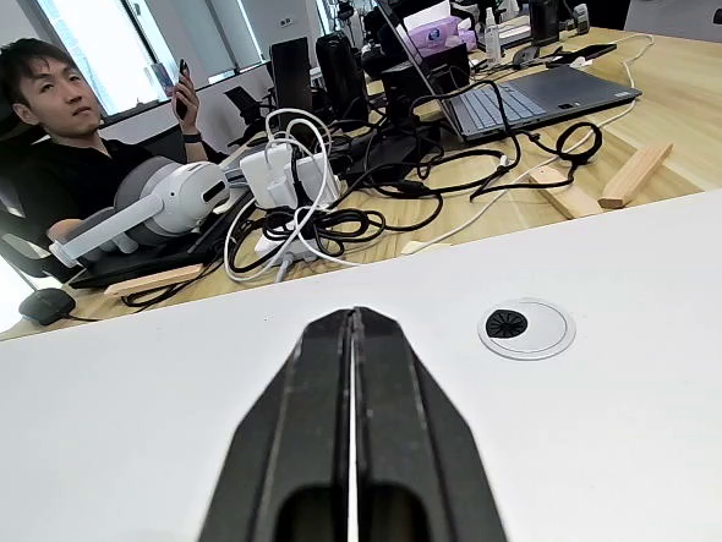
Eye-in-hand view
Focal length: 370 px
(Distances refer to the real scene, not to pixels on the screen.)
Checking: how far is point (677, 304) from point (381, 297)? A rough figure will do.
Answer: Close to 20 cm.
Checking: how far is point (525, 421) from point (551, 75)? A rough figure will do.
Answer: Close to 78 cm.
Checking: how far is point (475, 204) from point (351, 299)? A rough figure will do.
Answer: Close to 20 cm.
From the camera's point of view, is point (381, 297) more than 13 cm away? Yes or no?
Answer: yes
